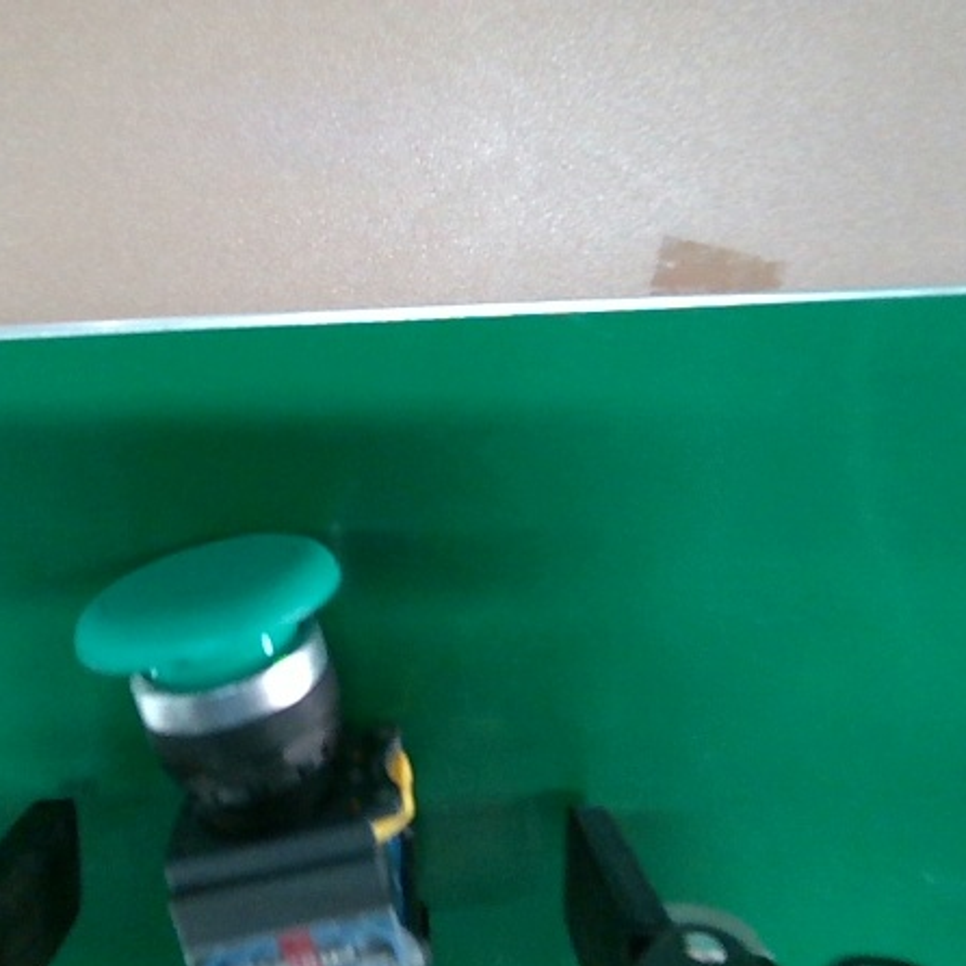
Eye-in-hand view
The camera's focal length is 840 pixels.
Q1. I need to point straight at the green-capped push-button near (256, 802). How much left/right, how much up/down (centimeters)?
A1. Left: 0.9 cm; up: 2.0 cm

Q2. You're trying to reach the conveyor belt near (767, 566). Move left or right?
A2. Right

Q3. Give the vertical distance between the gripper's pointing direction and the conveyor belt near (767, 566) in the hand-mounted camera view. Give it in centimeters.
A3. Up: 5.6 cm

